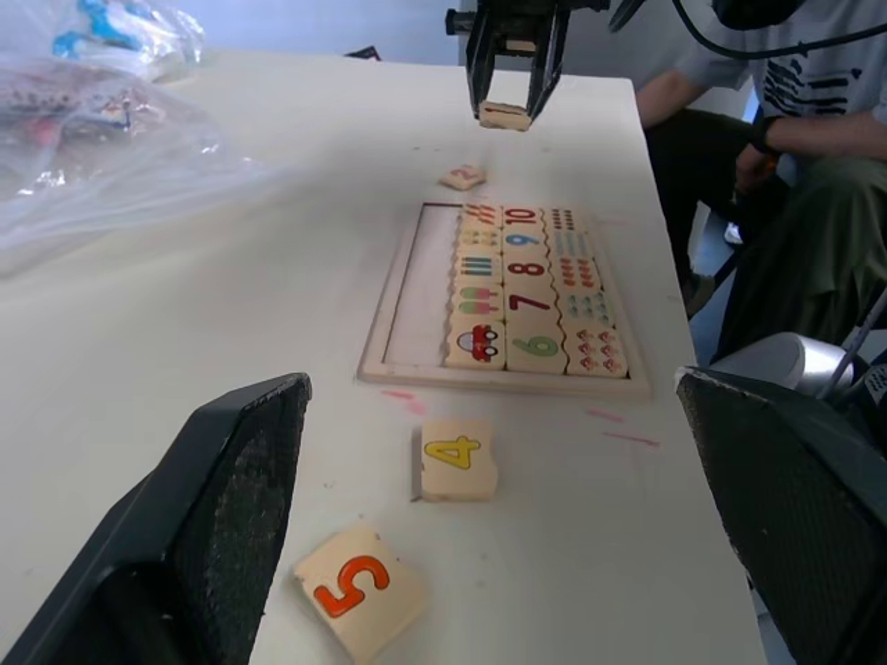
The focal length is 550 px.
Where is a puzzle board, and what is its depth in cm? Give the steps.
Location: (501, 297)
Edges: (385, 290), (621, 304)
Span in the image = sqrt((621 - 385)^2 + (304 - 290)^2) = 236 px
True span ≈ 13.0 cm
Depth = focal length * true span / span in the image = 550 * 13.0 / 236 = 30.3 cm
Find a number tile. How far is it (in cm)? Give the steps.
Location: (367, 595)
Edges: (327, 542), (399, 633)
Span in the image = sqrt((399 - 327)^2 + (633 - 542)^2) = 116 px
True span ≈ 3.7 cm
Depth = focal length * true span / span in the image = 550 * 3.7 / 116 = 17.5 cm
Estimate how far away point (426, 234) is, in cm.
36.3
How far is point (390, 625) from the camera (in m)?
0.16
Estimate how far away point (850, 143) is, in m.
0.83
